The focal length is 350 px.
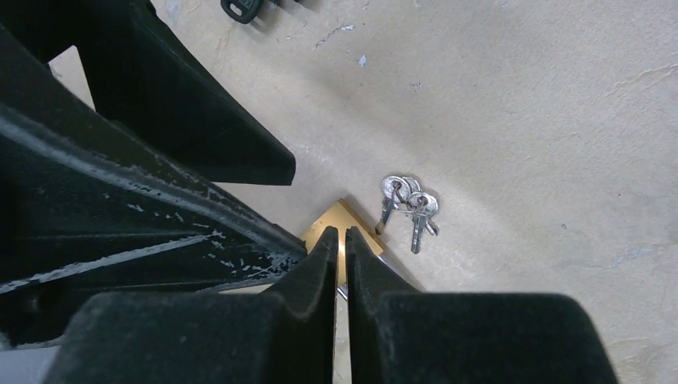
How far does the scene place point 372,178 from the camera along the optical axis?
230mm

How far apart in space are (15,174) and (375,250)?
0.184 meters

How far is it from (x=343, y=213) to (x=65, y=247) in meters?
0.159

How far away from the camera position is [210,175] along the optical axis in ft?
0.503

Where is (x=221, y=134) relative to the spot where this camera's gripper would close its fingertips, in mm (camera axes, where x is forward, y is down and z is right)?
(-7, -41, -50)

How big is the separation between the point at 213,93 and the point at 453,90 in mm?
133

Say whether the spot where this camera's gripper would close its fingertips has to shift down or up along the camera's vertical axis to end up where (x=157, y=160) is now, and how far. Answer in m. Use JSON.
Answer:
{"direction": "up", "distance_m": 0.024}

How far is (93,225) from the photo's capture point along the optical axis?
0.277 feet

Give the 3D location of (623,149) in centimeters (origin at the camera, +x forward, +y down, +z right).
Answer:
(17.8, -2.5, 14.4)

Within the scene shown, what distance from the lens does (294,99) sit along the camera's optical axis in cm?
23.6

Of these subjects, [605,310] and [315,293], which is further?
[605,310]

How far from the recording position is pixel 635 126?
0.174m

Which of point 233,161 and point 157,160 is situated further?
point 233,161

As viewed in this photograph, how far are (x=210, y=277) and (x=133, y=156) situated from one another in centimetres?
4.6

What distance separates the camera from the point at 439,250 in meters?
0.226

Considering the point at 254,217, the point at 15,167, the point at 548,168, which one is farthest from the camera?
the point at 548,168

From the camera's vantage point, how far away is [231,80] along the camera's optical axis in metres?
0.249

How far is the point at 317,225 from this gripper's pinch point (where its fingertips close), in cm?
8.6

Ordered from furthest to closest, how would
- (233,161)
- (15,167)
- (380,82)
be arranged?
1. (380,82)
2. (233,161)
3. (15,167)

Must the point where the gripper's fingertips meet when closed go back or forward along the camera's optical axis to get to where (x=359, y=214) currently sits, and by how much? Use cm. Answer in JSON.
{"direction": "forward", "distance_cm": 9.0}

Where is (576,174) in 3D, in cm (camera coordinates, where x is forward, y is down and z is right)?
(18.8, -1.3, 12.6)

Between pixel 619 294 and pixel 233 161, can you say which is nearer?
pixel 233 161

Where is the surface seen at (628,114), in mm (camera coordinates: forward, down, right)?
(174, -42, 143)

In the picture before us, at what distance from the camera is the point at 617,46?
16.8 cm

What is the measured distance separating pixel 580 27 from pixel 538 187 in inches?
3.29

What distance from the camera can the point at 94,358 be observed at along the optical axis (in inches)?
1.22

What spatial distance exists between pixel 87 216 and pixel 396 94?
0.173 meters
